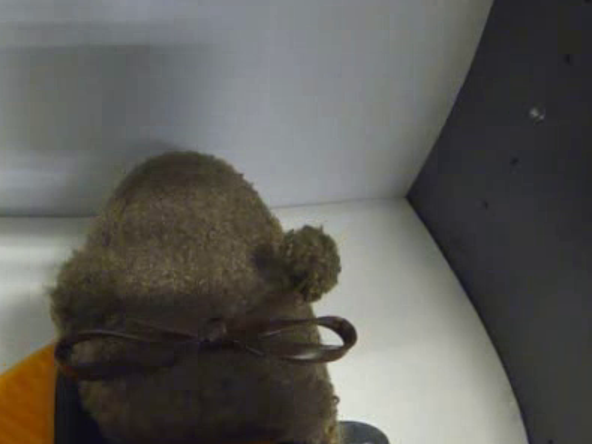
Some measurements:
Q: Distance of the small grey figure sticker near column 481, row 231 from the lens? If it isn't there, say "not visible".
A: not visible
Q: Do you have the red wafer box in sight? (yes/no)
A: No.
